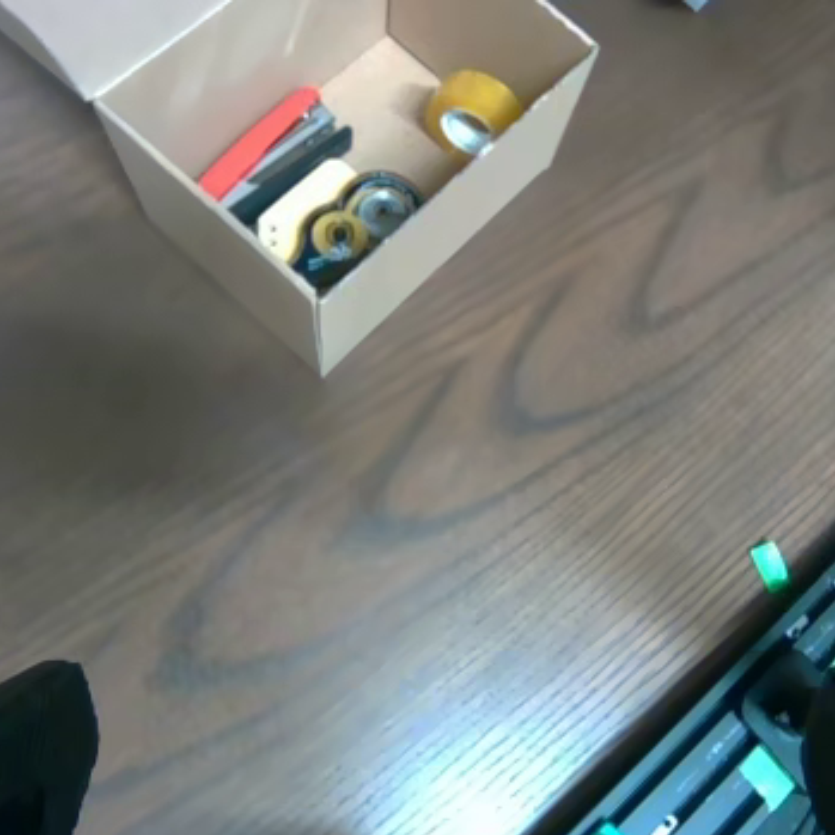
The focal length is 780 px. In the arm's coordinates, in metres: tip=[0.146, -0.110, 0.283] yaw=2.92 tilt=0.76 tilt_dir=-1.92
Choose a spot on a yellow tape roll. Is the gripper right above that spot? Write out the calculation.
Yellow tape roll: at (472, 108)
Where the gripper would land: (365, 674)
Gap right in the image: about 0.045 m
Gap up in the image: about 0.288 m
Image right, in the arm's axes = (cos(yaw), sin(yaw)) = (cos(2.92), sin(2.92)) = (-0.976, 0.220)
Image up, in the arm's axes = (-sin(yaw), cos(yaw)) = (-0.220, -0.976)
Move = gap right * image right + gap up * image up = 0.045 * (-0.976, 0.220) + 0.288 * (-0.220, -0.976) = (-0.107, -0.271) m
New position = tip + move = (0.146, -0.110) + (-0.107, -0.271) = (0.039, -0.381) m
Length of the move = sqrt((-0.107)^2 + (-0.271)^2) = 0.291 m
Lined up (within 0.02 m)? 0.291 >= 0.02, so no
